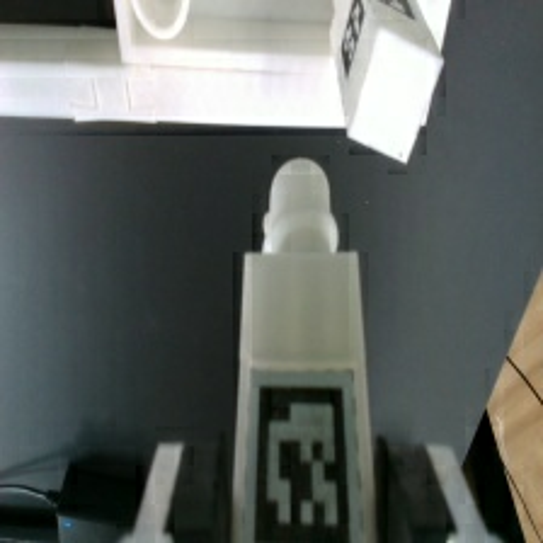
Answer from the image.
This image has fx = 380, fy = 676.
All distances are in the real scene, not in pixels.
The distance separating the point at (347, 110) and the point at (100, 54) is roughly 152 millimeters.
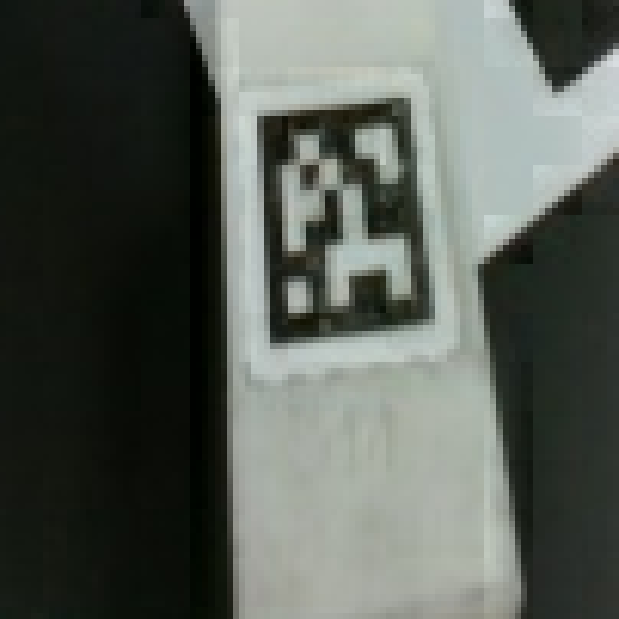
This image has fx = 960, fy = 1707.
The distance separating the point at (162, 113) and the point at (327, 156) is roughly 55 millimeters.
